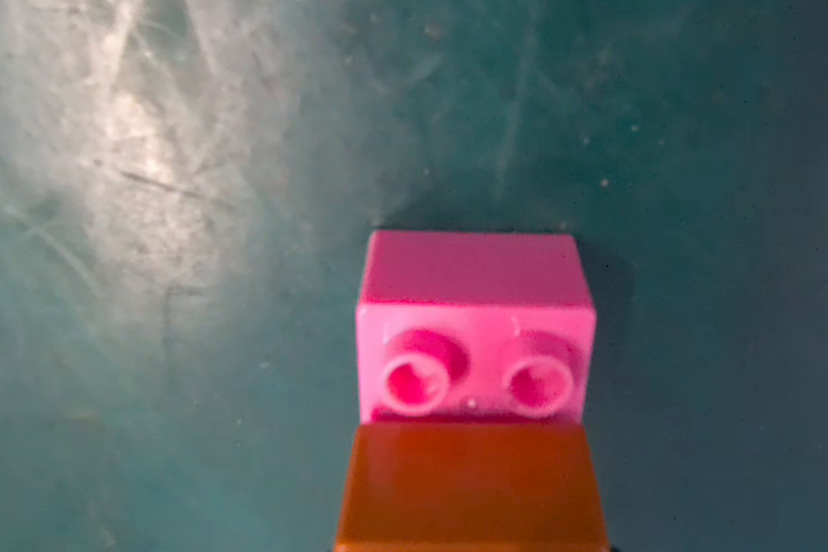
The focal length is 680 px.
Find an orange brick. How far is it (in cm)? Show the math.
Location: (473, 512)
Endpoints: (336, 542), (608, 548)
Apparent size = sqrt((608 - 336)**2 + (548 - 542)**2) = 272 px
Real size ~ 3.1 cm
Depth = focal length * real size / apparent size = 680 * 3.1 / 272 = 7.8 cm
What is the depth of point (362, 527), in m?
0.077
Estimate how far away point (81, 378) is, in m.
0.116
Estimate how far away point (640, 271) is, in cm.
10.7
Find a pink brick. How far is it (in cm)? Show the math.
Location: (473, 307)
Endpoints: (356, 326), (594, 326)
Apparent size = 594 - 356 = 238 px
Real size ~ 3.0 cm
Depth = focal length * real size / apparent size = 680 * 3.0 / 238 = 8.6 cm
